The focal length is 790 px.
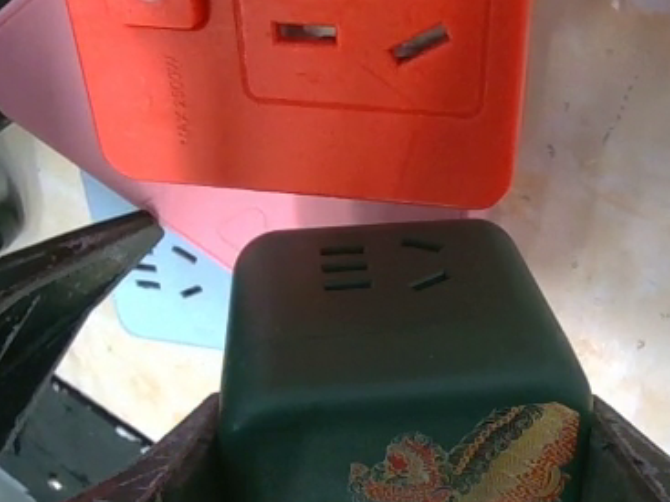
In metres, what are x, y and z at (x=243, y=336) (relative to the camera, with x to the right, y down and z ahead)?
(-0.014, 0.014, 0.126)

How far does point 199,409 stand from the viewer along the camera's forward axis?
12.8cm

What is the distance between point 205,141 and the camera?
0.382ft

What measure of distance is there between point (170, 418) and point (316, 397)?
265 mm

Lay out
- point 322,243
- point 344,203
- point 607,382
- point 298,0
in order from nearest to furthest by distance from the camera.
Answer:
point 298,0
point 322,243
point 344,203
point 607,382

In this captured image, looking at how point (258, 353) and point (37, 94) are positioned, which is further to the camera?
point (37, 94)

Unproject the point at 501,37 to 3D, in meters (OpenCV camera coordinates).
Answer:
(0.021, -0.027, 0.101)

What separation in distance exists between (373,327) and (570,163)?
8.5 centimetres

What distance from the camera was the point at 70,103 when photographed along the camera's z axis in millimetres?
186

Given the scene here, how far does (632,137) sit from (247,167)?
9.7 centimetres

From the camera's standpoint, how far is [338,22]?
104 mm

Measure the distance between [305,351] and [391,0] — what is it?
5.1cm

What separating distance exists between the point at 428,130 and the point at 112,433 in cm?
33.2

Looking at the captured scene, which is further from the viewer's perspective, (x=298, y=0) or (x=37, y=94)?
(x=37, y=94)

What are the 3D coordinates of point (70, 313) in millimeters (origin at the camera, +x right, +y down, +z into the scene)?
(-62, 15, 196)

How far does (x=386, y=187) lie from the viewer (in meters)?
0.116

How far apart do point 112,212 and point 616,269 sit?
0.129 m

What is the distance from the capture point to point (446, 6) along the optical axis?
0.328ft

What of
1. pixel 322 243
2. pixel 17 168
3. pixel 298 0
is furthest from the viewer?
pixel 17 168

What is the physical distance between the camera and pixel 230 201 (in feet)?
0.612

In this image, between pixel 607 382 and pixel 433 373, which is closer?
pixel 433 373

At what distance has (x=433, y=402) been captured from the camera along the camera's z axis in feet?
0.362

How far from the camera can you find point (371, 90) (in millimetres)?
108
